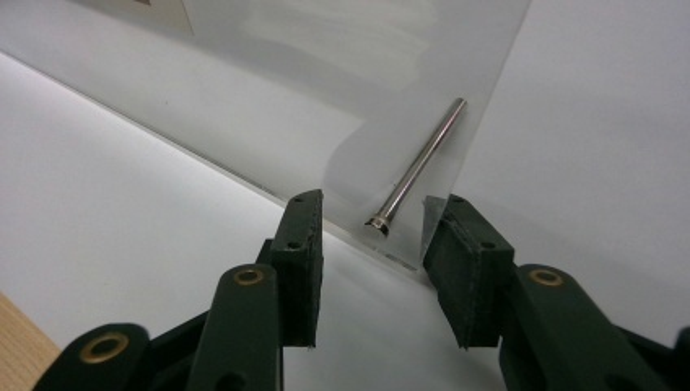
Query: What's the distance to the spot at pixel x=635, y=131 from the camera position?
Result: 13.2 centimetres
Query: How far off is the spot at pixel x=355, y=44 from the spot at pixel x=532, y=18?
Result: 7.9 centimetres
Query: The spot at pixel x=646, y=85 is how far from the spot at pixel x=632, y=83?
Result: 0.5 centimetres
Query: At what distance from the camera does the spot at pixel x=436, y=41 appear?
Result: 16.1 centimetres
